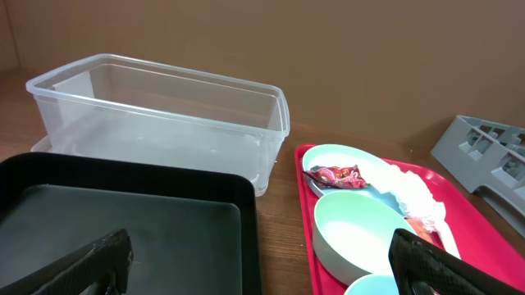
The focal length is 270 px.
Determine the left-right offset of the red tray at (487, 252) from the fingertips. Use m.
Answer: Maybe 0.312 m right.
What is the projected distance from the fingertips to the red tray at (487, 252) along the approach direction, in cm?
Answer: Still 19.4 cm.
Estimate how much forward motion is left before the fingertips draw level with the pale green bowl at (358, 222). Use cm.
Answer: Estimated 19.6 cm.
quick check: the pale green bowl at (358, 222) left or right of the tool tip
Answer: Right!
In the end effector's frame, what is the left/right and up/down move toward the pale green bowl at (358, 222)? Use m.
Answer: Go 0.123 m right and 0.165 m down.
